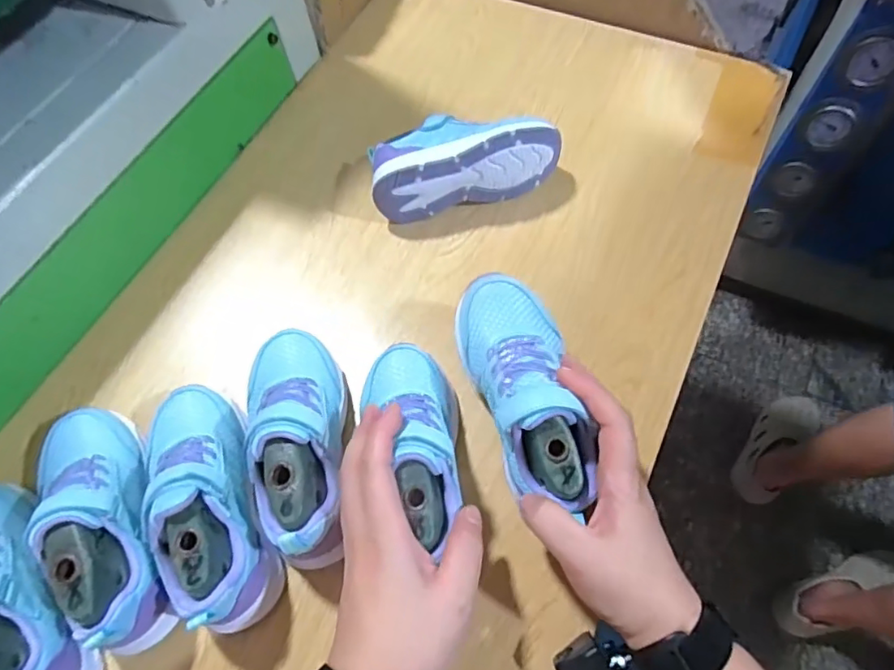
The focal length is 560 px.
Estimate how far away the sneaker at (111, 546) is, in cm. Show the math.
Edge pixels: (68, 412), (120, 654)
Real size parallel to the image plane ≈ 16.5 cm
Size in the image = √((120 - 68)² + (654 - 412)²) = 248 px
Depth = focal length · real size / size in the image = 560 · 16.5 / 248 = 37.3 cm
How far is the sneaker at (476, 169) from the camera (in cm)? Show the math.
Edge pixels: (372, 181), (560, 135)
Real size parallel to the image plane ≈ 17.4 cm
Size in the image = √((560 - 372)² + (181 - 135)²) = 194 px
Depth = focal length · real size / size in the image = 560 · 17.4 / 194 = 50.2 cm
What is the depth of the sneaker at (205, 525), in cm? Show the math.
Edge pixels: (169, 394), (238, 632)
Real size parallel to the image plane ≈ 16.6 cm
Size in the image = √((238 - 169)² + (632 - 394)²) = 248 px
Depth = focal length · real size / size in the image = 560 · 16.6 / 248 = 37.5 cm
